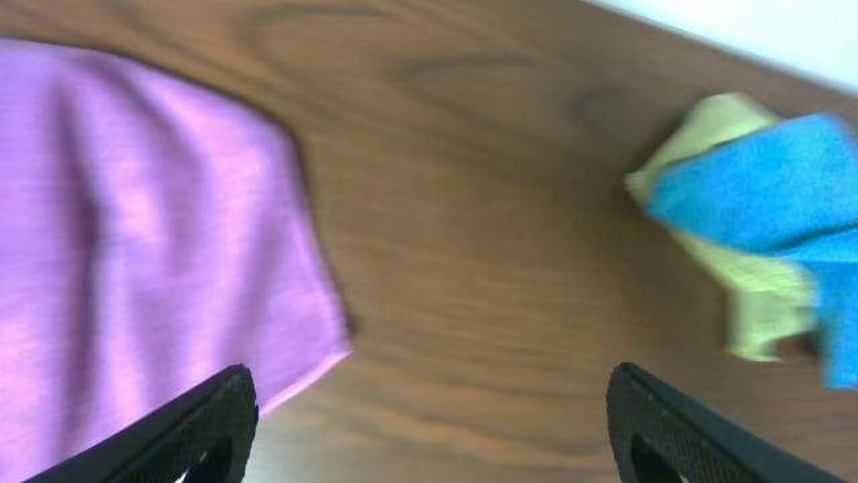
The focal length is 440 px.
Prompt: Tell me which way, left or right, the TCP should go for the purple cloth near 165,283.
Response: left

Prompt: Checking: how far is the purple cloth near 165,283 from my camera right now?
Response: 25.9 centimetres

